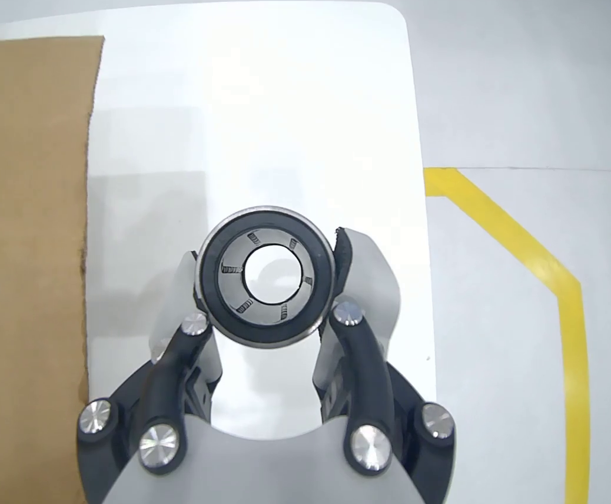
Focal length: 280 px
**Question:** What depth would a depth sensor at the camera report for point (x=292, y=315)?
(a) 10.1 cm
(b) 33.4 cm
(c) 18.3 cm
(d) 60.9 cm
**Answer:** a

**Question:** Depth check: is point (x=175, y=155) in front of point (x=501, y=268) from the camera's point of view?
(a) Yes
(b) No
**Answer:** a

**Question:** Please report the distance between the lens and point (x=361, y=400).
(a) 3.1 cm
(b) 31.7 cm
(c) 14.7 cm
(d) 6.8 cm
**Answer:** d

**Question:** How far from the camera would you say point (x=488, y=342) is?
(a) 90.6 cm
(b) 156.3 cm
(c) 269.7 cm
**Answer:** a

